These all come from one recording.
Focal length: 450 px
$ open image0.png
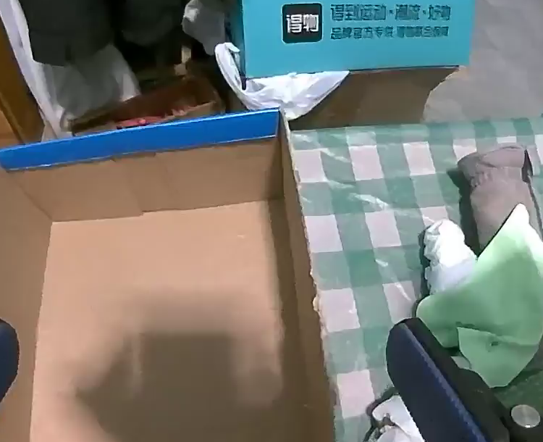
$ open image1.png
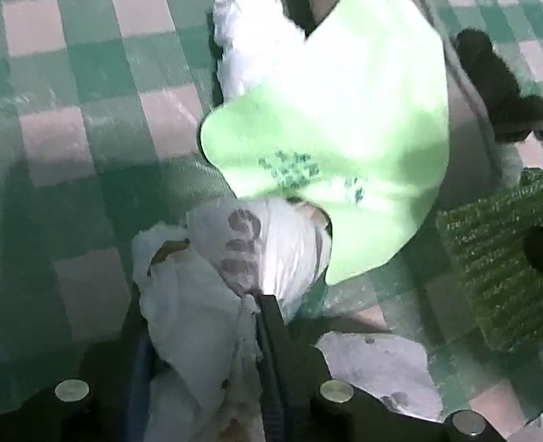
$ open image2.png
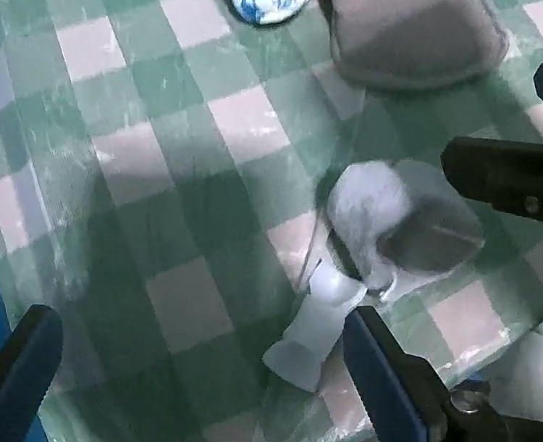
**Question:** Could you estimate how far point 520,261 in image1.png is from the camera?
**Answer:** Roughly 17.2 cm.

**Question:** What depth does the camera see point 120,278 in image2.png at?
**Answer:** It's 18.3 cm away.

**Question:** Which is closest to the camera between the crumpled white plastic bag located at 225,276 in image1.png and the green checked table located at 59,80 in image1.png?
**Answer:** The crumpled white plastic bag is closer to the camera.

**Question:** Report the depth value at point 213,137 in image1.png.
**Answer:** It's 19.9 cm away.

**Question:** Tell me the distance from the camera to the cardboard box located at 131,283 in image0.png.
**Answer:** 35.4 cm or so.

